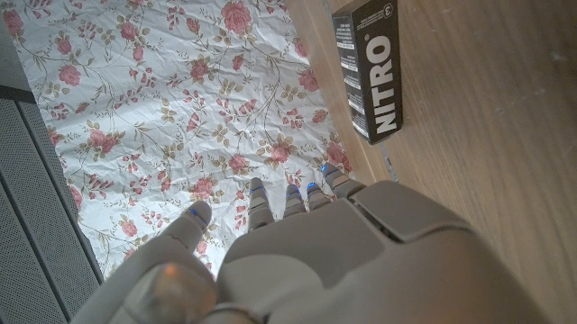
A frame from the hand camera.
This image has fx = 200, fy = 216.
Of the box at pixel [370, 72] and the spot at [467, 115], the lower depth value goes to the spot at [467, 115].
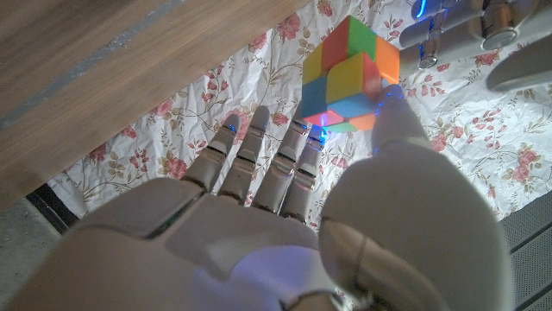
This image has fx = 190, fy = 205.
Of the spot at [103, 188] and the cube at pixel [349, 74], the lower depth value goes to the cube at pixel [349, 74].
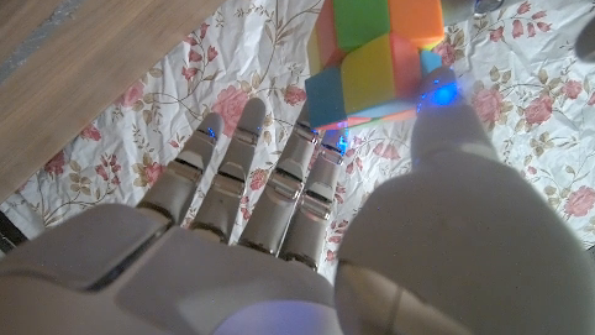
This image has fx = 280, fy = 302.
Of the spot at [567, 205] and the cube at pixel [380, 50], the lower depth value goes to the cube at pixel [380, 50].
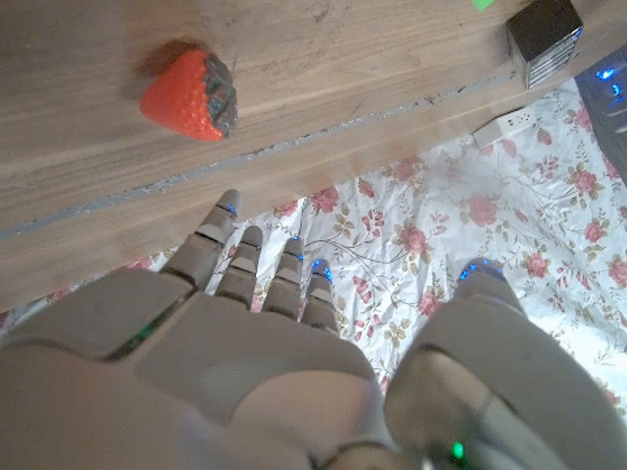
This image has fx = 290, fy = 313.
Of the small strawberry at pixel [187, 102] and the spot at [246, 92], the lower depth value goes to the small strawberry at pixel [187, 102].
